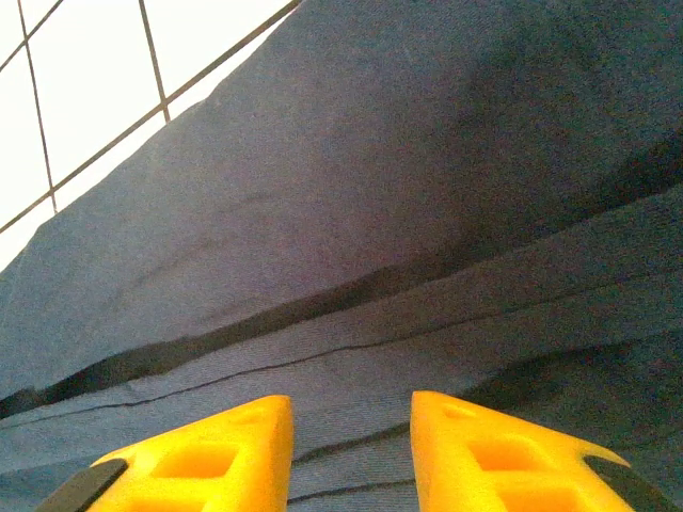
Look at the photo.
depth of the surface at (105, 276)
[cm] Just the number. 21.0
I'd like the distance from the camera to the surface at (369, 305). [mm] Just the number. 139
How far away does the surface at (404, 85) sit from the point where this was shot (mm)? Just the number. 135
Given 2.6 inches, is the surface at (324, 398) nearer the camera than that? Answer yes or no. No
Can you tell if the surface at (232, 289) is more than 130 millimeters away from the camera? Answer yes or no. Yes
